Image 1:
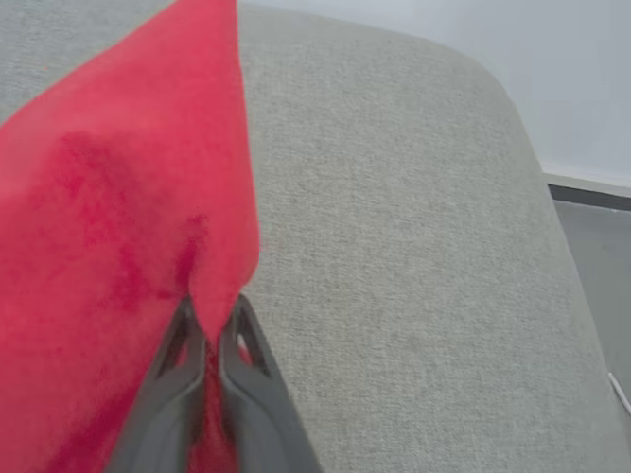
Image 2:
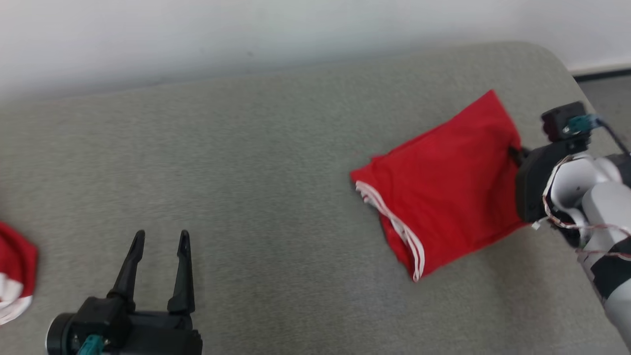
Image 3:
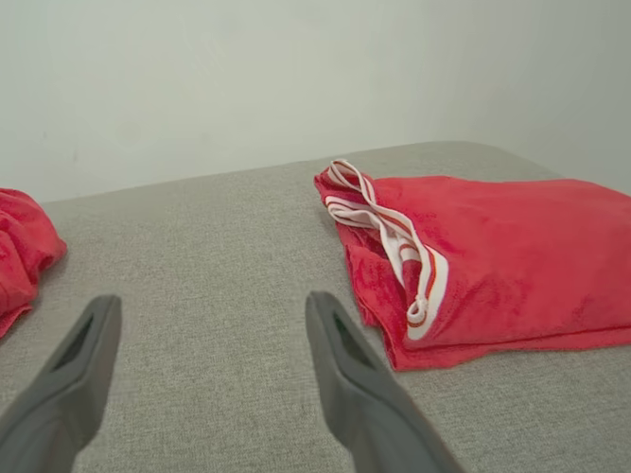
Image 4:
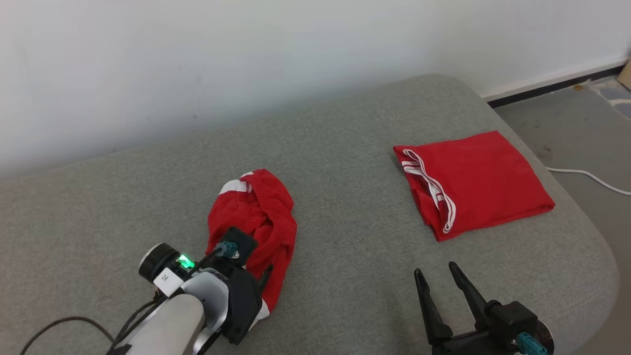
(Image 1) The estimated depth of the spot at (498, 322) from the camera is 10.4 inches.
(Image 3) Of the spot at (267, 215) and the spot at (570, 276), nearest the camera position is the spot at (570, 276).
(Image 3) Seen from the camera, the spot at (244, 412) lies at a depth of 8.2 inches.
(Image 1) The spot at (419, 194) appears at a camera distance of 11.7 inches.
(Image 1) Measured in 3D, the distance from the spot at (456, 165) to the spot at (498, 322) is 4.4 inches.
